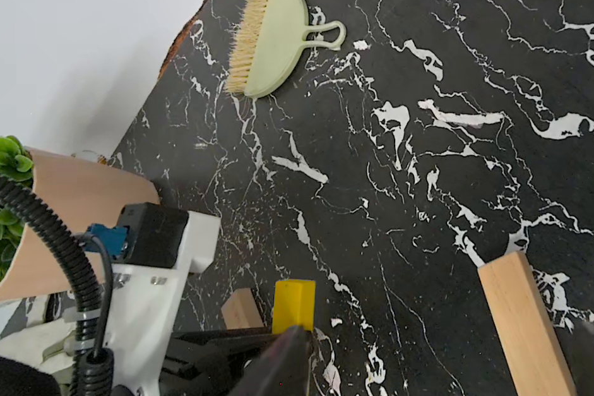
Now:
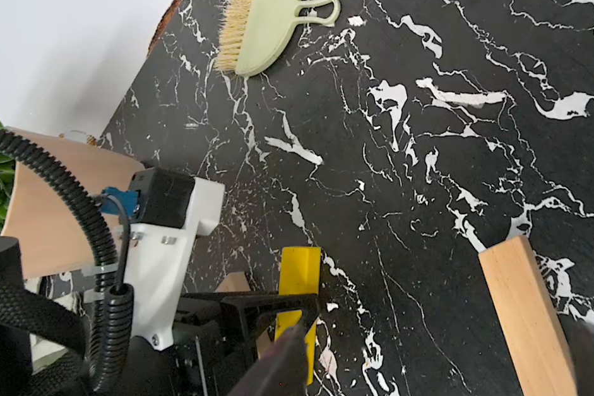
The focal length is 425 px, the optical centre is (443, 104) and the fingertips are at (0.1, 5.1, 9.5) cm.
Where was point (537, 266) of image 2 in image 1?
[534, 281]
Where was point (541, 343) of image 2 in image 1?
[538, 355]
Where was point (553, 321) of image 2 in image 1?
[550, 333]
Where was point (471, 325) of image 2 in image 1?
[471, 339]
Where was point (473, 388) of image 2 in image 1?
out of view
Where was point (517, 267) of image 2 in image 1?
[515, 281]
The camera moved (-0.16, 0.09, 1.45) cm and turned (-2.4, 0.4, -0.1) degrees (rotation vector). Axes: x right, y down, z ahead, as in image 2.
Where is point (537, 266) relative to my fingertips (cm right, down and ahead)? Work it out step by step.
In image 1: (534, 281)
Lens distortion: small
Without the rotation = (534, 281) rotated by (2.4, -0.4, 0.1) degrees = (529, 260)
Shift in x = 529 - 537 = -8 px, too small to triangulate
Estimated depth ≈ 24.6 cm
Right of the camera ≈ 5.5 cm
Down from the camera ≈ 8.8 cm
Offset = (right, down, depth) - fingertips = (5.5, 8.8, 24.6) - (0.1, 5.1, 9.5) = (5.4, 3.7, 15.1) cm
Between the fingers? no
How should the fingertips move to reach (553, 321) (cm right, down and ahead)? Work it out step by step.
In image 1: (550, 333)
Lens distortion: small
Without the rotation = (550, 333) rotated by (2.4, -0.4, 0.1) degrees = (544, 310)
Shift in y = 310 - 321 = -11 px
Pixels from centre = 310 - 104 = 206 px
Depth = (focal length * move down - pixels from centre * move ahead) / shift = (425 * 0.09 - 206 * 1.45) / (-11) = (38.25 - 298.7) / (-11) = -260.45 / (-11) = 23.7 cm
Right of the camera ≈ 6.2 cm
Down from the camera ≈ 11.3 cm
Offset = (right, down, depth) - fingertips = (6.2, 11.3, 23.7) - (0.1, 5.1, 9.5) = (6.1, 6.2, 14.2) cm
Between the fingers? no
